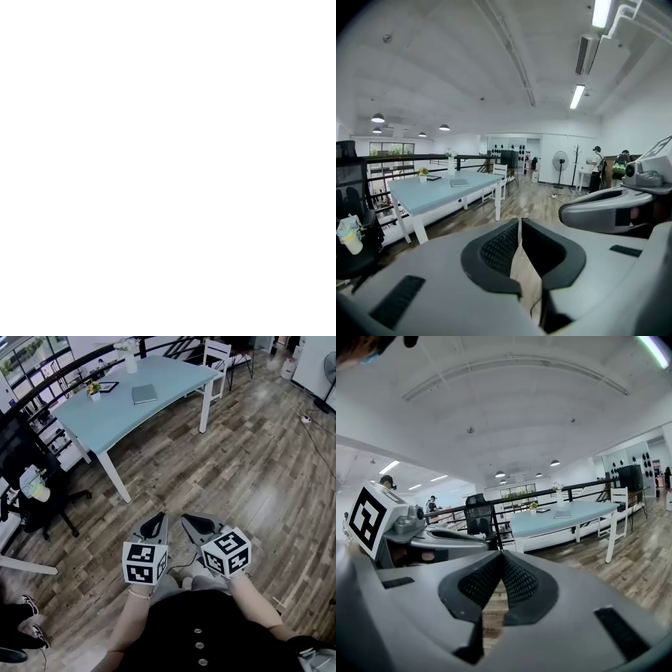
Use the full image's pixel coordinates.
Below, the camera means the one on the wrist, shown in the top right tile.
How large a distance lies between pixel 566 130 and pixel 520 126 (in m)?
1.977

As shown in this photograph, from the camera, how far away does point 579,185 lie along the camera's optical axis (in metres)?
3.125

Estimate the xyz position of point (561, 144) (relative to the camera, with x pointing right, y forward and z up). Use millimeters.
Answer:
(2299, 3476, 984)

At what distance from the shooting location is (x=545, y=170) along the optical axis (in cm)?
387.0

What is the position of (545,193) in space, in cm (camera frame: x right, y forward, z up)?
(129.2, 285.8, -80.2)

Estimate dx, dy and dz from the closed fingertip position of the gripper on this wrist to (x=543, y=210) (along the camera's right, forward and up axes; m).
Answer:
(0.789, 1.756, -0.843)

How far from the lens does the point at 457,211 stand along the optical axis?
1.722 m

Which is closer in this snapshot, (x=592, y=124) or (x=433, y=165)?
(x=592, y=124)

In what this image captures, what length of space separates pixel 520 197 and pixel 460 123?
18.019ft

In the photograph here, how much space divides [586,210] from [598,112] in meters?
4.870

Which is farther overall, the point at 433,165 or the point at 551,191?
the point at 433,165

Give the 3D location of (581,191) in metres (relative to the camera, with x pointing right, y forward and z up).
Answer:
(2.832, 2.907, -0.871)

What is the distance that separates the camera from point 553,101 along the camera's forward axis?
3.292 m

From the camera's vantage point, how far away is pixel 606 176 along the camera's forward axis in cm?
216.7

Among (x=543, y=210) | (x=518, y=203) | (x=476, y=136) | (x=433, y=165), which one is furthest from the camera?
(x=433, y=165)

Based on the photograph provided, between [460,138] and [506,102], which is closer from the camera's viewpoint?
[506,102]

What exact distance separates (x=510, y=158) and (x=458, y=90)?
3.524 m

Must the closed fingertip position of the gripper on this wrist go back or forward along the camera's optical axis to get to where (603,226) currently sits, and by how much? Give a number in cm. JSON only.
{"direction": "back", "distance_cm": 4.6}

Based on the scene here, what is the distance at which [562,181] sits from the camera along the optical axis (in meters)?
3.492

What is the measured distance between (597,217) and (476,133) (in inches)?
223.34

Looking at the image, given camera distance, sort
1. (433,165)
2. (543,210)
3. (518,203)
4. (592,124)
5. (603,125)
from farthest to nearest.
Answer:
(433,165) > (592,124) > (603,125) > (518,203) > (543,210)

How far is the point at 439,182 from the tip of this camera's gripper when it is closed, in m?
1.076

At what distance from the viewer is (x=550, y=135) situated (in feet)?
11.990

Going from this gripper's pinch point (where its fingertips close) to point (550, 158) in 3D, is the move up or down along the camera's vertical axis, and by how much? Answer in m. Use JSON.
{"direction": "up", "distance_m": 0.481}

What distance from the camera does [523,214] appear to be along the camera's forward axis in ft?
5.692

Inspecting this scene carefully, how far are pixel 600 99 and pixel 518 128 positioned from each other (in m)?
3.411

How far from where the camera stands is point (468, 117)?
17.353ft
